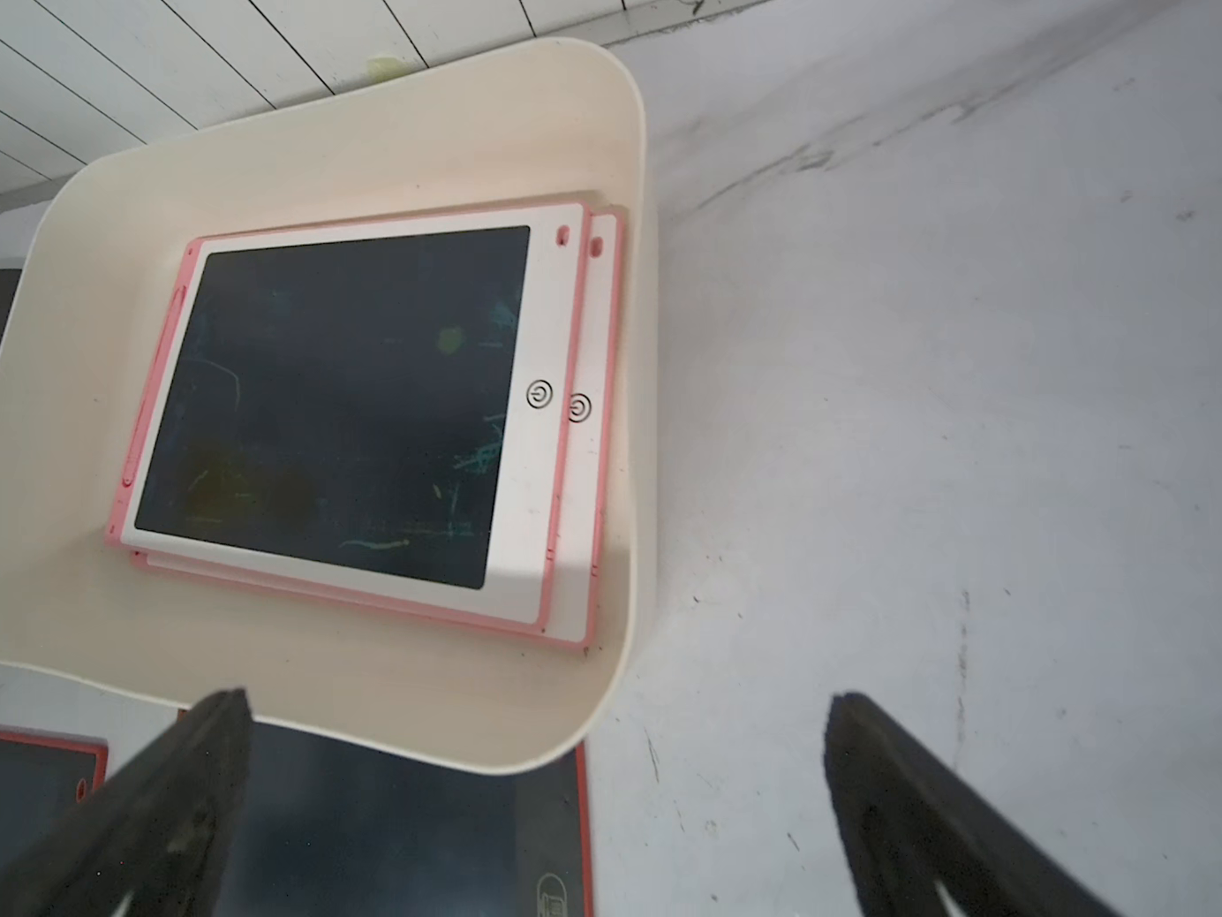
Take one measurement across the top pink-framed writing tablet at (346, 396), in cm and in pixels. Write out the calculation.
Real span ≈ 18.5 cm
Opposite edges: (326, 585), (366, 221)
Apparent span = √((366 − 326)² + (585 − 221)²) = 366 px
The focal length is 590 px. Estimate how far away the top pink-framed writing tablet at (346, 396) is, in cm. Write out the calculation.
Depth = focal length × real span ÷ apparent span = 590 × 18.5 ÷ 366 = 29.8 cm
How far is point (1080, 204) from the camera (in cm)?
22.4
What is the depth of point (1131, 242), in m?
0.215
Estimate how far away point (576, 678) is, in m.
0.241
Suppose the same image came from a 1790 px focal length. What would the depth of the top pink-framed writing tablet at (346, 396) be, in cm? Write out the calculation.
Depth = focal length × real span ÷ apparent span = 1790 × 18.5 ÷ 366 = 90.5 cm
